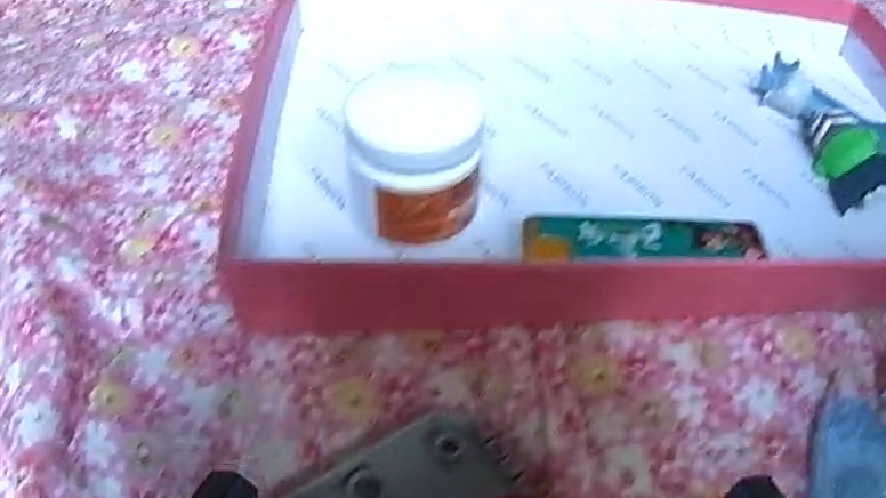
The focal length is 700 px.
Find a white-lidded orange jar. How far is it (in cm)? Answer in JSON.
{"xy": [410, 120], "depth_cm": 18.9}
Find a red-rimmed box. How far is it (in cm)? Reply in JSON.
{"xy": [276, 295], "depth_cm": 18.0}
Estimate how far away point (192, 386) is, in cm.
18.2
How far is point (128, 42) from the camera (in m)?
0.27
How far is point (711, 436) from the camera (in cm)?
18.3
